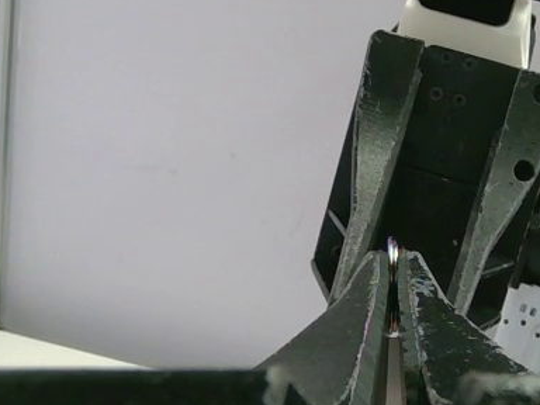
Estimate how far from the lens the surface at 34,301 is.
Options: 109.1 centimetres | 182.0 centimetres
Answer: 109.1 centimetres
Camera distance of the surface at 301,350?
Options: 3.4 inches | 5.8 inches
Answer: 3.4 inches
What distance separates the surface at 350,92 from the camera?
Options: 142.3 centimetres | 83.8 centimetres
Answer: 83.8 centimetres
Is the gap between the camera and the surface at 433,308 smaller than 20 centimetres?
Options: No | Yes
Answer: Yes
